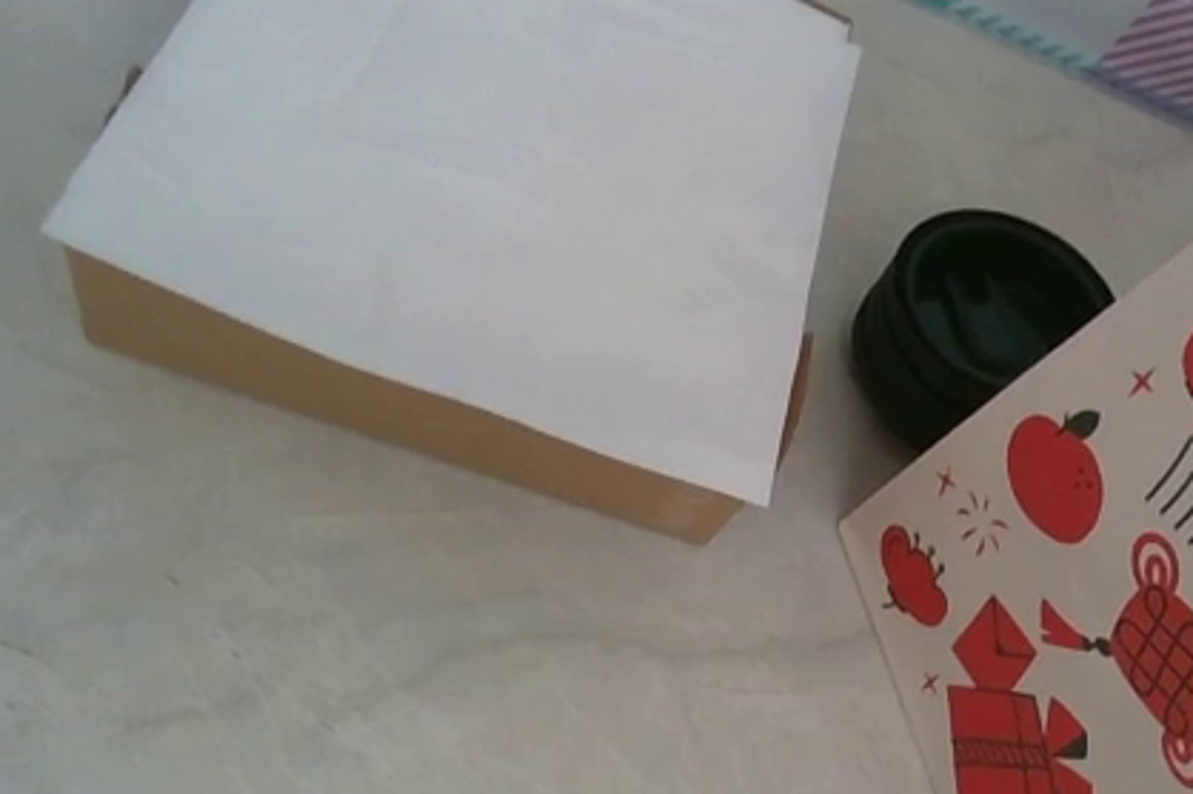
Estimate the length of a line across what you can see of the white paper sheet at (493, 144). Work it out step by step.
Real size ≈ 19.8 cm
Edges: (184, 17), (810, 275)
Size in pixels = √((810 - 184)² + (275 - 17)²) = 677 px
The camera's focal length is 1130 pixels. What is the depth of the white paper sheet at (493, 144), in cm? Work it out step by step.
Distance = focal length · real size / size in pixels = 1130 · 19.8 / 677 = 33.0 cm
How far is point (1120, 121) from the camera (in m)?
0.562
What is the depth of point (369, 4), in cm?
34.4
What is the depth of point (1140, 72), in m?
0.590
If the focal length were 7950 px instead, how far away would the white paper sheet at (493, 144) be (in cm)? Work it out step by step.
Distance = focal length · real size / size in pixels = 7950 · 19.8 / 677 = 232.5 cm
